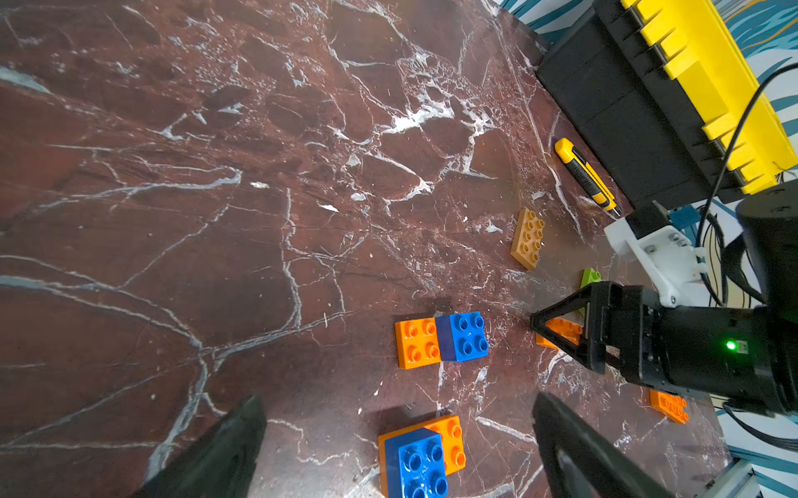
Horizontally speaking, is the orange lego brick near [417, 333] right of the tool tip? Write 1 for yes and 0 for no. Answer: 1
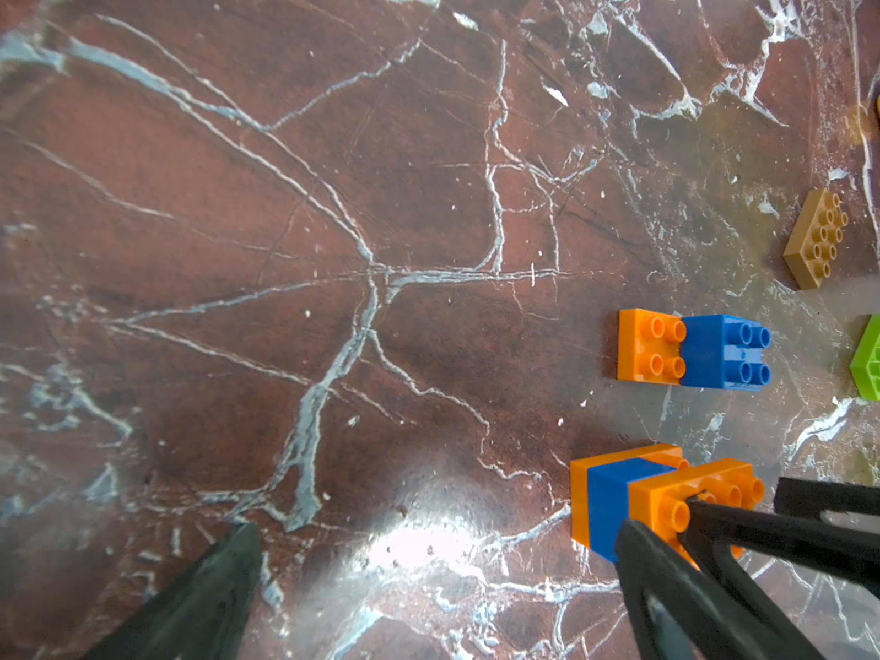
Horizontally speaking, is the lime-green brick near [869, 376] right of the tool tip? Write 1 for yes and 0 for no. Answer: 1
